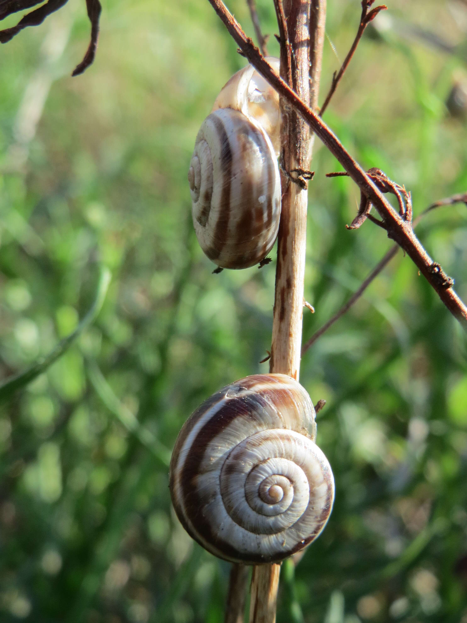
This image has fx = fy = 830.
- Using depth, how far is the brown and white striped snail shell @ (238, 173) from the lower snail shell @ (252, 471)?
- 1.0 inches.
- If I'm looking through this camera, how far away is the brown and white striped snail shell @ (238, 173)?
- 2.7 inches.
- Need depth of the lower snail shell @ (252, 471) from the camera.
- 2.8 inches.
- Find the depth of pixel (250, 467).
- 2.7 inches.
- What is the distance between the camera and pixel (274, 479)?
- 2.7 inches.
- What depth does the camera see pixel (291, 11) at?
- 2.8 inches.
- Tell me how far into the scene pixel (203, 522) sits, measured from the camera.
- 2.7 inches.
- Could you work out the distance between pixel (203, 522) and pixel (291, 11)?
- 1.7 inches.
